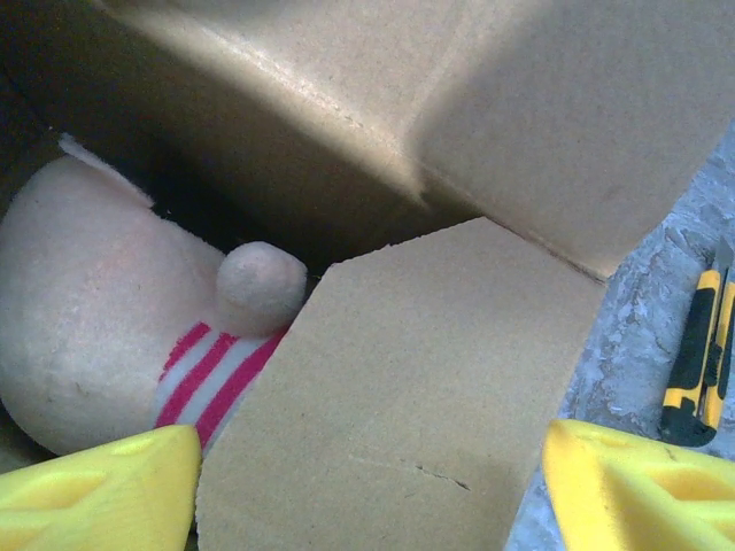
point-to-point distance the surface at x=428, y=262–the surface at x=671, y=289 ... 329 mm
est. distance the surface at x=49, y=366 to the surface at x=664, y=185 ... 172 mm
depth of the surface at x=338, y=108 ... 107 mm
depth reading for the surface at x=664, y=185 ... 107 mm
less depth (the surface at x=428, y=262 vs the surface at x=49, y=366) ... the surface at x=428, y=262
range the surface at x=497, y=202 to the surface at x=338, y=108 ... 45 mm
camera depth of the surface at x=280, y=29 ... 105 mm
the surface at x=497, y=202 vs the surface at x=671, y=289 nearer ... the surface at x=497, y=202
